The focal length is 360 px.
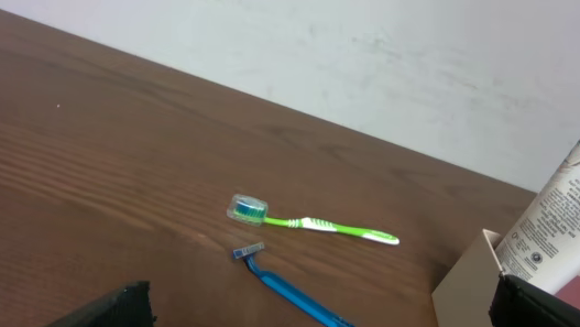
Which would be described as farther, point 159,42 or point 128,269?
point 159,42

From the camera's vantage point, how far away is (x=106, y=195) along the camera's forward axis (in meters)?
0.330

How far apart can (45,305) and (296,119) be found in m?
0.417

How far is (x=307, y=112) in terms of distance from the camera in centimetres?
61.1

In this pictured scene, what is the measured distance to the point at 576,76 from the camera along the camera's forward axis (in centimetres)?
53.0

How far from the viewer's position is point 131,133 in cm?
41.9

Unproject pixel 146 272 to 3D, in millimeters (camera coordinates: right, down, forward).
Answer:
(-108, 83, 276)

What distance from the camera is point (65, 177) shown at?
334mm

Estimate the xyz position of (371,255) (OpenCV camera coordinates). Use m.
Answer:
(0.085, 0.096, 0.364)

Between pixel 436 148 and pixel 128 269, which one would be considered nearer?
pixel 128 269

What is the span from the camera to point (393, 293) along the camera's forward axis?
0.328 m

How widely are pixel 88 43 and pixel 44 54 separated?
0.266 ft

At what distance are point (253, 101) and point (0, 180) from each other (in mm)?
347

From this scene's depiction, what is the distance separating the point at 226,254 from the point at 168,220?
0.062 meters

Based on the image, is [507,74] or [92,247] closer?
[92,247]

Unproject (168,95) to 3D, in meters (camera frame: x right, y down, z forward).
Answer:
(-0.170, -0.096, 0.520)

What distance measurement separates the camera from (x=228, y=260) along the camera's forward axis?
1.008ft

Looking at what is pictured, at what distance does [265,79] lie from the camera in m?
0.591

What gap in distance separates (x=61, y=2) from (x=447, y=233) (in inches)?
25.69

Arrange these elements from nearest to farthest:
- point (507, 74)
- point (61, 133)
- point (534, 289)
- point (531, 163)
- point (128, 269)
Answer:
point (534, 289)
point (128, 269)
point (61, 133)
point (507, 74)
point (531, 163)

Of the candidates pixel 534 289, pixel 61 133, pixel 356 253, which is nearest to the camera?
pixel 534 289

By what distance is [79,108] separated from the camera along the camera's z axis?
43.0 cm

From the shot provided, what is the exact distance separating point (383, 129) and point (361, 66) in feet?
0.381
